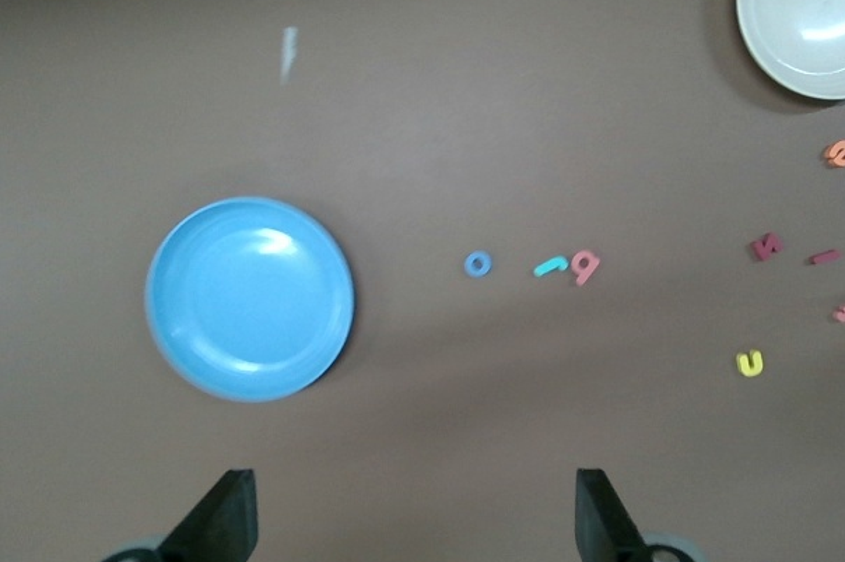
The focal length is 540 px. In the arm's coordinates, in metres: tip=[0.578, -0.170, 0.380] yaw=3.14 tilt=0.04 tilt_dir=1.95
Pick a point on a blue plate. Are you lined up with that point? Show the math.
Blue plate: pixel (249, 290)
Spot straight below the gripper: (435, 287)
Gap right in the image ≈ -0.186 m
Gap up in the image ≈ 0.003 m
Image right, in the arm's axes = (cos(yaw), sin(yaw)) = (cos(3.14), sin(3.14)) = (-1.000, 0.002)
Image up, in the arm's axes = (-sin(yaw), cos(yaw)) = (-0.002, -1.000)
Move = gap right * image right + gap up * image up = -0.186 * (-1.000, 0.002) + 0.003 * (-0.002, -1.000) = (0.186, -0.003) m
Goal = tip + move = (0.578, -0.170) + (0.186, -0.003) = (0.764, -0.173) m
Length of the move = sqrt(0.186^2 + (-0.003)^2) = 0.186 m
Lined up (within 0.02 m)? 0.186 >= 0.02, so no
